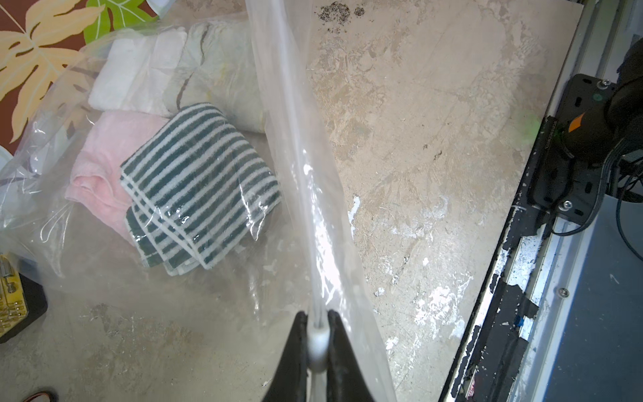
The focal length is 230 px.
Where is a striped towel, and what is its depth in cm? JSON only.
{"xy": [199, 183], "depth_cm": 30.2}
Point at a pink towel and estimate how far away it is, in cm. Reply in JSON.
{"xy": [121, 130], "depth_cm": 35.6}
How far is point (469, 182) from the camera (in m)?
0.320
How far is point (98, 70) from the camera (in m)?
0.441
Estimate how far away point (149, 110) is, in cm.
37.0
